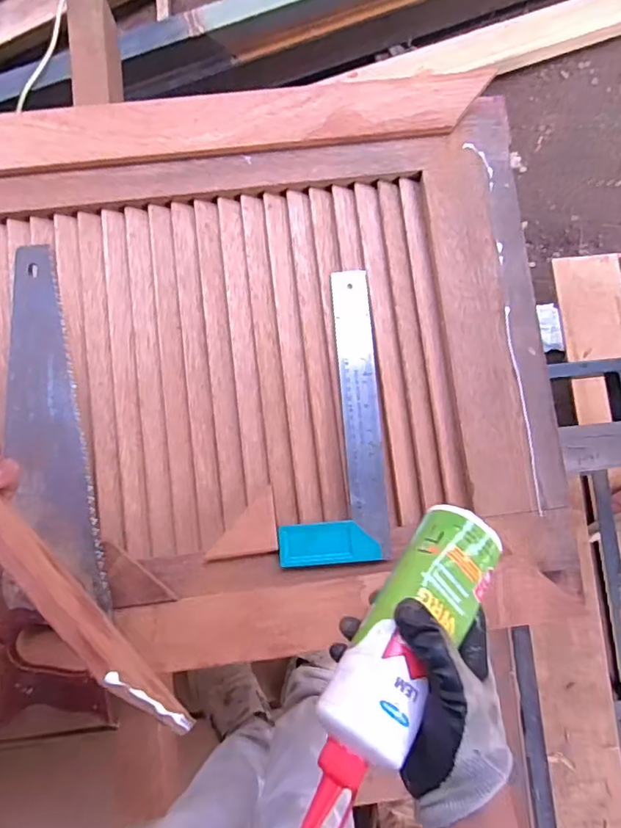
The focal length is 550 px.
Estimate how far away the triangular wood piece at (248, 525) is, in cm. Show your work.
Edges: (265, 486), (265, 554)
Physical size ≈ 6.9 cm
Size in pixels = 554 − 486 = 68 px
Depth = focal length × physical size / size in pixels = 550 × 6.9 / 68 = 55.8 cm
